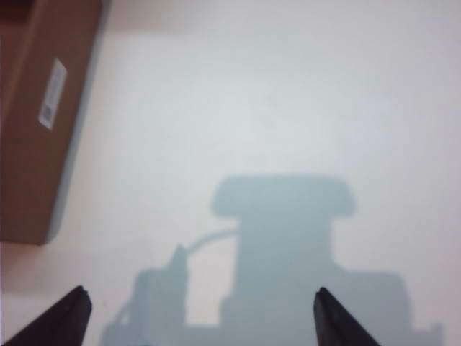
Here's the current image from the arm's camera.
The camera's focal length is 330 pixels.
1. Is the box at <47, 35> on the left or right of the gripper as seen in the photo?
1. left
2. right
1.
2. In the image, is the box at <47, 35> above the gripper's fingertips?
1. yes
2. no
1.
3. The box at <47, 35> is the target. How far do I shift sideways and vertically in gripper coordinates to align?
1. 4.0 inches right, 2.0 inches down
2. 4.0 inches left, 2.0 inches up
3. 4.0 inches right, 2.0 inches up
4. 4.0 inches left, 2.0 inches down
2.
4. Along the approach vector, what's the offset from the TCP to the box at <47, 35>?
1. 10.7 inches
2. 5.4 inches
2.
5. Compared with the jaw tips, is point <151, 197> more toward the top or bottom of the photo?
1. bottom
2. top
2.
